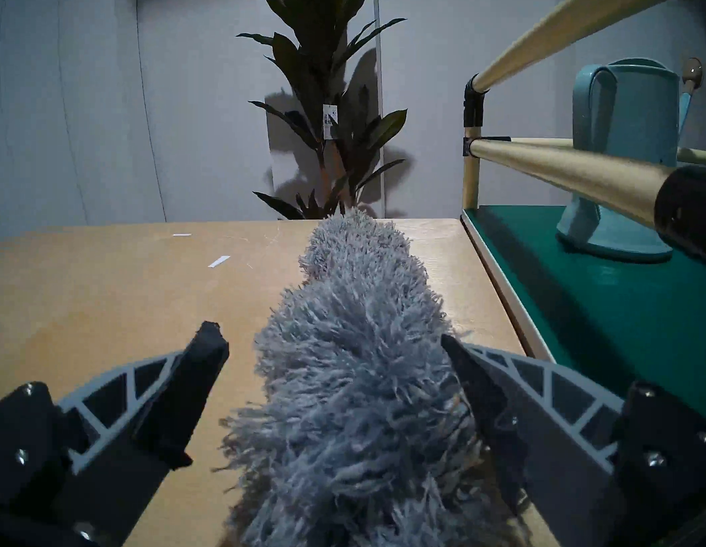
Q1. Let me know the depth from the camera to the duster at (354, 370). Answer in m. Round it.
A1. I'd say 0.14m.

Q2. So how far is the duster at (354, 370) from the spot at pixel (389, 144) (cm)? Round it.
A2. approx 152cm

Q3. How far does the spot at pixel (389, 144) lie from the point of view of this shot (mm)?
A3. Around 1504mm.

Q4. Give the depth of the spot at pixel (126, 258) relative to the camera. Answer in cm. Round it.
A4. The depth is 50cm.

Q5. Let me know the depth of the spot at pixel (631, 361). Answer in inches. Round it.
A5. The camera is 7in from the spot at pixel (631, 361).

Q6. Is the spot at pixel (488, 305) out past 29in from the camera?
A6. No.

